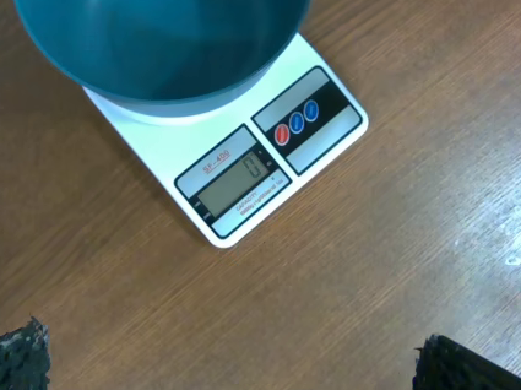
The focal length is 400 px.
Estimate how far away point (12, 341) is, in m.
0.083
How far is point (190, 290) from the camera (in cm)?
29.5
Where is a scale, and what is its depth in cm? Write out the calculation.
Position in the image: (232, 157)
Edge pixels: (153, 172), (308, 43)
Size in the image = sqrt((308 - 153)^2 + (172 - 43)^2) = 202 px
Actual size: about 15.3 cm
Depth = focal length * actual size / size in the image = 400 * 15.3 / 202 = 30.3 cm
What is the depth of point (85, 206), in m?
0.302
